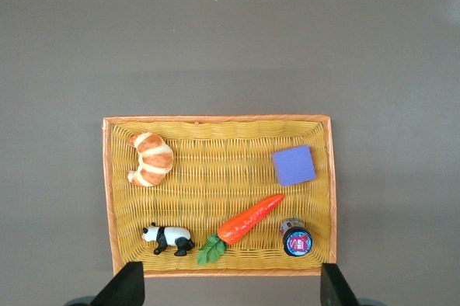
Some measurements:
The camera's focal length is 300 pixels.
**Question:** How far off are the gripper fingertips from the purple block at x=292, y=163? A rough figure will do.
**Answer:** The purple block at x=292, y=163 is 37 centimetres away.

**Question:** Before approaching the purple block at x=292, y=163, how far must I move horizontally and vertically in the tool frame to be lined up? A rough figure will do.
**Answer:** You'd move 8 centimetres to the right and 4 centimetres up.

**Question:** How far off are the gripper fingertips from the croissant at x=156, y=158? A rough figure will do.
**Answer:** The croissant at x=156, y=158 is 40 centimetres away.

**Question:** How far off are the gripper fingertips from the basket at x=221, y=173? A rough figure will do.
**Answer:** The basket at x=221, y=173 is 42 centimetres away.

